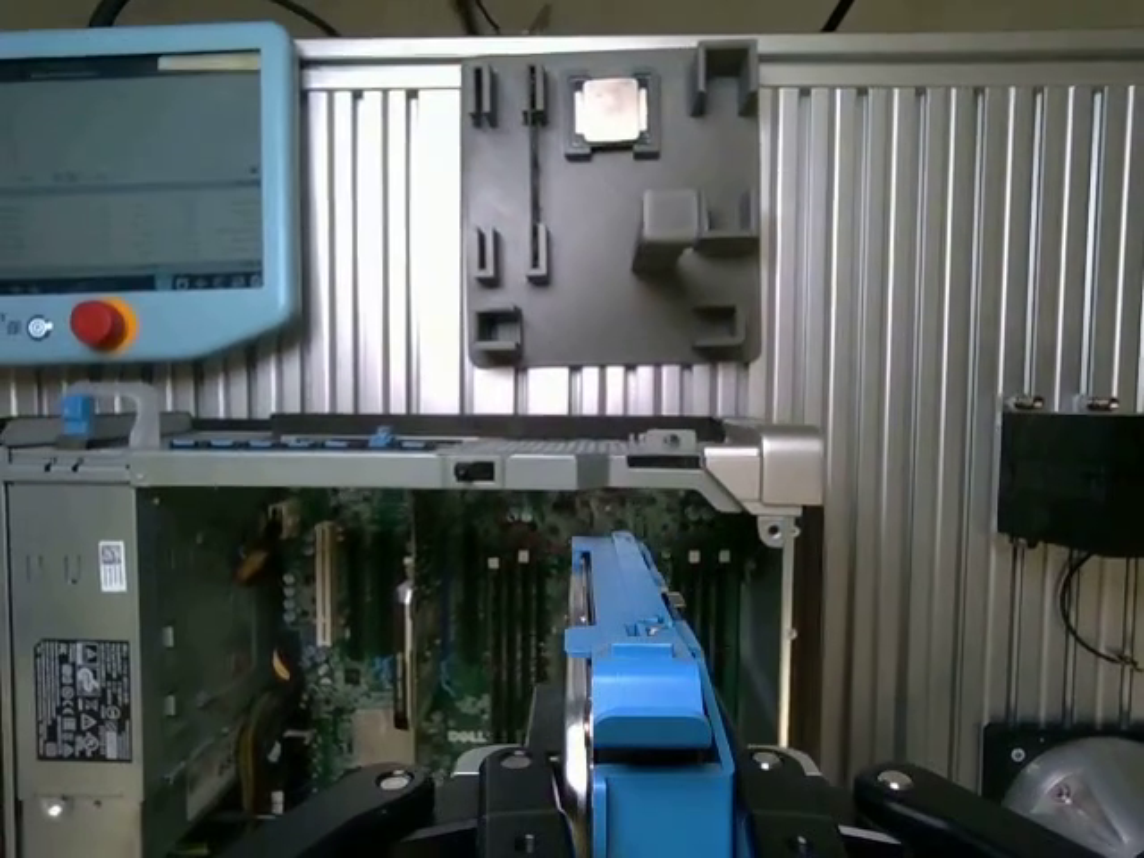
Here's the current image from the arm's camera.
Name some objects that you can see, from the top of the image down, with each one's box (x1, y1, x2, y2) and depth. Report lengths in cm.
1. black box: [997, 409, 1144, 558], 42.2 cm
2. green motherboard: [282, 490, 778, 788], 45.7 cm

